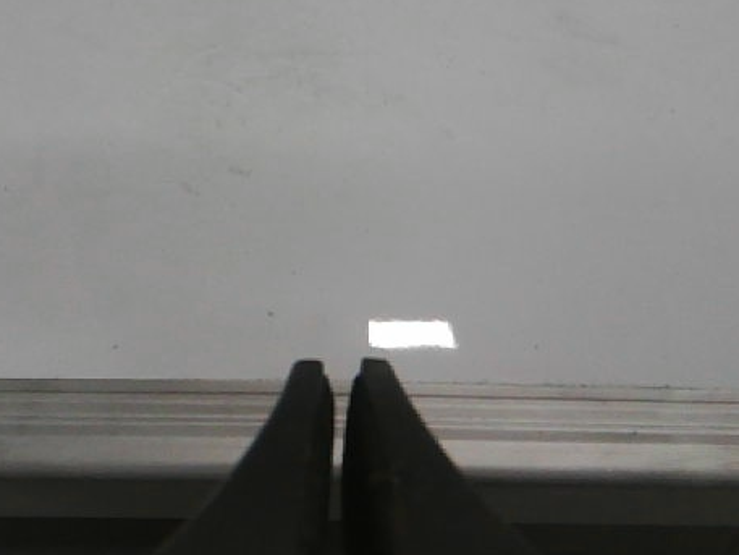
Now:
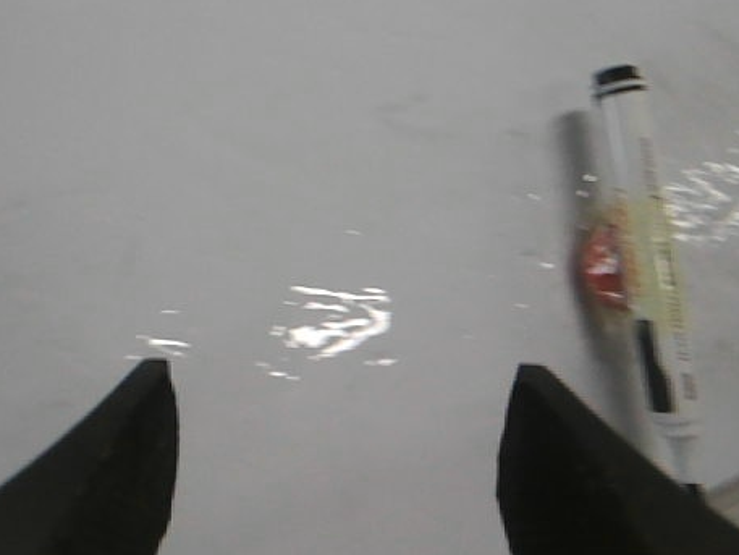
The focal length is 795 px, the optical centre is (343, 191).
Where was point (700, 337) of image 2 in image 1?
out of view
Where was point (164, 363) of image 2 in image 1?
on the gripper
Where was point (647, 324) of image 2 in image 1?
out of view
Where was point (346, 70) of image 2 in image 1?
out of view
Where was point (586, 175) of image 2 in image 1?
out of view
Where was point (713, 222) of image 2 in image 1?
out of view
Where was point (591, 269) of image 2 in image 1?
out of view
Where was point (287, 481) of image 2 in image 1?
out of view
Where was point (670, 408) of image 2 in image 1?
out of view
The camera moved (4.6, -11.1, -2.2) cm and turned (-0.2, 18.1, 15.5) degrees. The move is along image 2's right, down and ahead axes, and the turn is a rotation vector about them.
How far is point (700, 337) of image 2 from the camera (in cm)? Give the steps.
Match in image 1: out of view, so can't triangulate
Depth ≈ 27.6 cm
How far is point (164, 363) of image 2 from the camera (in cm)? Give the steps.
Match in image 1: it moves with the camera, so can't triangulate
Depth ≈ 10.8 cm
